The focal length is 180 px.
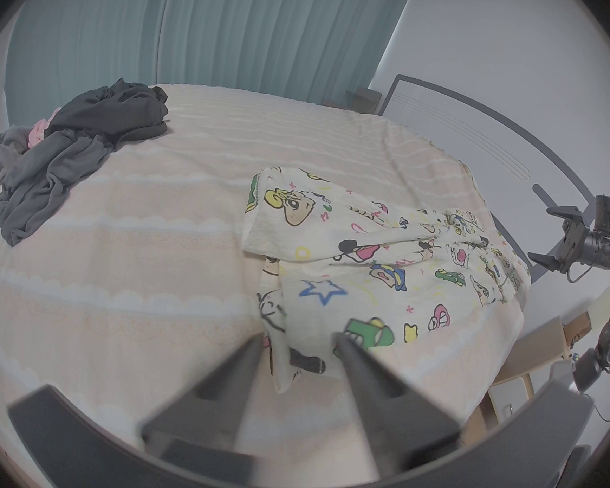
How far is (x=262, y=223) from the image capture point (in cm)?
13.5

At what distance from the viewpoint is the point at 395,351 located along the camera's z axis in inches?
5.11

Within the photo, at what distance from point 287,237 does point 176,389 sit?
12.9cm

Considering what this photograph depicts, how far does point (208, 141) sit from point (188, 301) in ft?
0.940

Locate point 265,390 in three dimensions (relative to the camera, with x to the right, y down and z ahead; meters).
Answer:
(-0.023, 0.088, 0.089)

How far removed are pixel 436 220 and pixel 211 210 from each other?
0.382 m

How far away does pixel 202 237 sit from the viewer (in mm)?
148

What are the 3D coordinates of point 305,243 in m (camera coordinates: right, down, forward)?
(0.000, -0.001, 0.147)

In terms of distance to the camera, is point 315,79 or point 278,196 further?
point 315,79

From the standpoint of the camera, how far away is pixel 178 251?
131 mm

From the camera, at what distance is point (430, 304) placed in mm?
154

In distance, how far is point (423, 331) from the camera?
0.462ft

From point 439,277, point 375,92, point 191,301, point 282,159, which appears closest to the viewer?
point 191,301

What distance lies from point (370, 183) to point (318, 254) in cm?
25.1

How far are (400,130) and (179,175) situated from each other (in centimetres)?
88.4

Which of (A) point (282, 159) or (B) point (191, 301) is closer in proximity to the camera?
(B) point (191, 301)

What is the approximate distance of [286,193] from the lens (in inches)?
5.89

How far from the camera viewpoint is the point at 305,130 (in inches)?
18.34

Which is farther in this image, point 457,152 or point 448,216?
point 457,152

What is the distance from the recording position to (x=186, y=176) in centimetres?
19.1

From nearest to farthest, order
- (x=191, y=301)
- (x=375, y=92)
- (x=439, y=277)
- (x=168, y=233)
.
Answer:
(x=191, y=301), (x=168, y=233), (x=439, y=277), (x=375, y=92)

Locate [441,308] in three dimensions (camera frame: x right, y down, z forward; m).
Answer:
(0.140, 0.066, 0.155)

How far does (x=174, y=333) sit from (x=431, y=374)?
21.0cm
